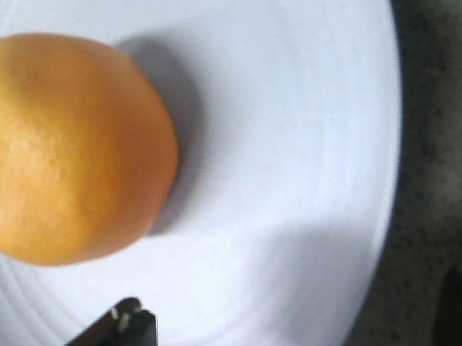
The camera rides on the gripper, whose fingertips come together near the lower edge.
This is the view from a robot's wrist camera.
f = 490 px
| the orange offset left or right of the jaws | left 6.1 cm |
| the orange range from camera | 13.5 cm |
